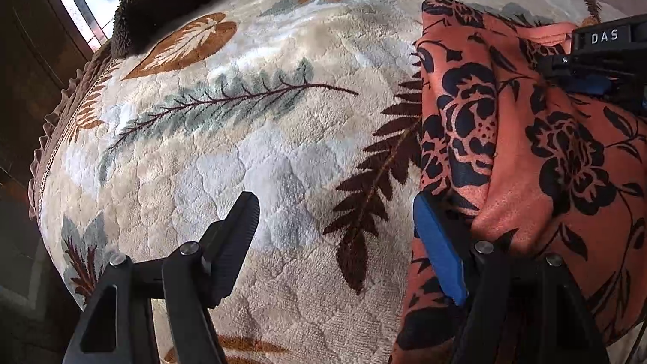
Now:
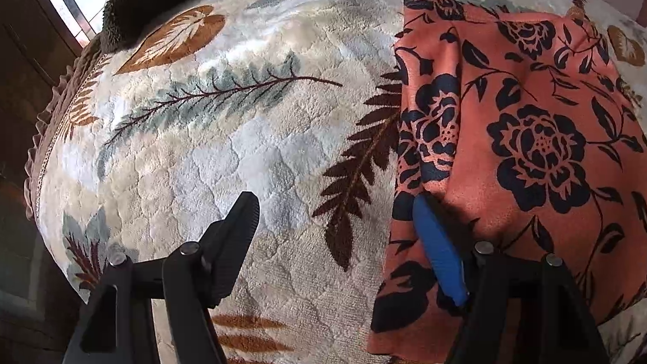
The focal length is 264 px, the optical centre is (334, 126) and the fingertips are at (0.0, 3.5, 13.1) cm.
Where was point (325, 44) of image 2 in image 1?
[340, 51]
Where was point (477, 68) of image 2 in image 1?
[506, 72]
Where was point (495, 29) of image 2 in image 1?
[515, 39]
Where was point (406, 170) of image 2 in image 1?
[428, 185]
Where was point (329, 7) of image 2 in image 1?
[345, 14]
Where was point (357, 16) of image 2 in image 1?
[373, 24]
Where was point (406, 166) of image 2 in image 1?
[428, 180]
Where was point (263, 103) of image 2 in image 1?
[273, 111]
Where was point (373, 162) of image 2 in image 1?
[391, 175]
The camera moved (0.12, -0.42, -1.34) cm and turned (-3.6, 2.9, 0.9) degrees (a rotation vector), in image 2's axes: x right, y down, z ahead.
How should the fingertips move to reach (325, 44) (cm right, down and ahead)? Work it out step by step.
Same point in image 1: (340, 51)
Lens distortion: small
Without the rotation = (340, 51) rotated by (3.6, -2.9, -0.9) degrees = (325, 33)
Parallax in y = 33 - 44 = -11 px
Pixels from centre = 33 - 126 = -93 px
Depth = (focal length · move down - pixels from centre · move ahead) / parallax = (264 · (-0.42) - (-93) · (-1.34)) / (-11) = (-110.88 - 124.62) / (-11) = -235.5 / (-11) = 21.4 cm
Right of the camera ≈ -0.8 cm
Down from the camera ≈ -6.9 cm
From the fingertips = (right, down, depth) - fingertips = (-0.8, -6.9, 21.4) - (0.0, 3.5, 13.1) = (-0.8, -10.4, 8.3) cm
Is that point where the fingertips would close? no
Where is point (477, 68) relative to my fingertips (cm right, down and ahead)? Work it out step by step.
Same point in image 1: (506, 72)
Lens distortion: too large to triangulate
Depth ≈ 14.5 cm
Right of the camera ≈ 9.0 cm
Down from the camera ≈ -3.6 cm
From the fingertips = (right, down, depth) - fingertips = (9.0, -3.6, 14.5) - (0.0, 3.5, 13.1) = (9.0, -7.1, 1.4) cm
Is that point where the fingertips would close? no
